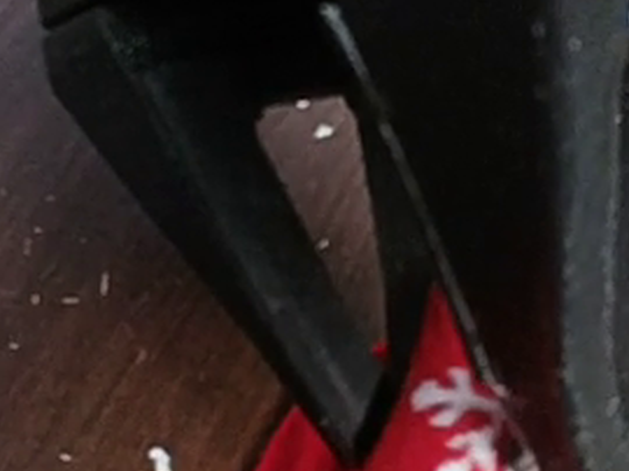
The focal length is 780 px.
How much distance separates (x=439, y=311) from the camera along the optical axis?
102 mm

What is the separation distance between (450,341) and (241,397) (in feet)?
0.14

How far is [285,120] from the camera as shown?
16.2 cm

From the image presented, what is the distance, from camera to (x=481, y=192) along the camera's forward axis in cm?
6.1

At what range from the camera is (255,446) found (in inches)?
4.76

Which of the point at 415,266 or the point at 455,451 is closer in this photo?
the point at 455,451

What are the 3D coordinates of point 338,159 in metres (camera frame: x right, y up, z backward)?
(0.005, 0.015, -0.157)

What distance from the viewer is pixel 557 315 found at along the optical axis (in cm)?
6.5

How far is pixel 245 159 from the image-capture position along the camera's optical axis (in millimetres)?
93

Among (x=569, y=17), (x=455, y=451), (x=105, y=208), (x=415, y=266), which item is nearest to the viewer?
(x=569, y=17)

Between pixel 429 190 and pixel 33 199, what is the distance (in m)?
0.10

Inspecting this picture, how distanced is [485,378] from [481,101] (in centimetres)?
3.1

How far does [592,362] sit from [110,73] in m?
0.06

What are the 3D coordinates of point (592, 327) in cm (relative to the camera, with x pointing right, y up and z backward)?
(2.6, -0.8, -6.8)

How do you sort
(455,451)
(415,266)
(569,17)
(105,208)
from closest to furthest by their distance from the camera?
(569,17) → (455,451) → (415,266) → (105,208)

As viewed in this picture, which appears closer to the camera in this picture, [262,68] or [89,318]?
[262,68]

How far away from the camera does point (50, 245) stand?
0.14 m

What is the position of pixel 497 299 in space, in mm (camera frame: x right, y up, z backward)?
(16, -6, -67)

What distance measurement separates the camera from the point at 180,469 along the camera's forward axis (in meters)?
0.12

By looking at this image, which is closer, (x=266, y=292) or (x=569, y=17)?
(x=569, y=17)

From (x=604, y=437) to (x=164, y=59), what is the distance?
0.211 ft

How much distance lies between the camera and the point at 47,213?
0.464 feet
